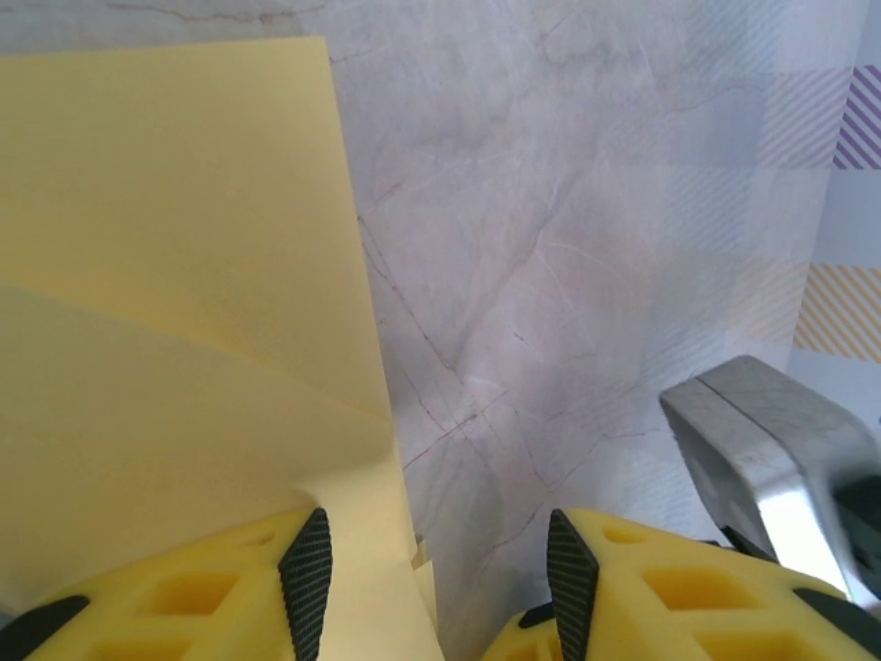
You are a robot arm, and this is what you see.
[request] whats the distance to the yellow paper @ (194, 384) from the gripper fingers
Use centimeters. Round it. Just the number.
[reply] 5
